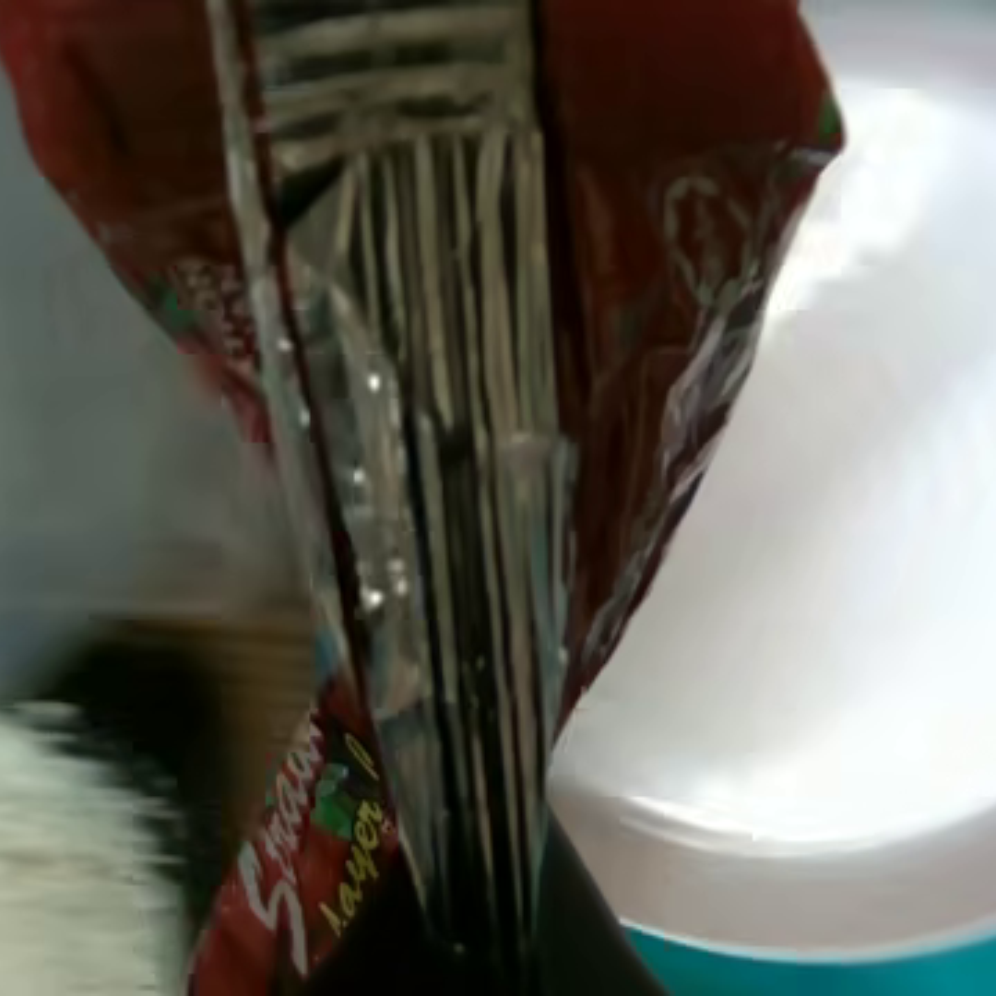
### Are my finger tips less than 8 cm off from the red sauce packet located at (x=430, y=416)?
Yes.

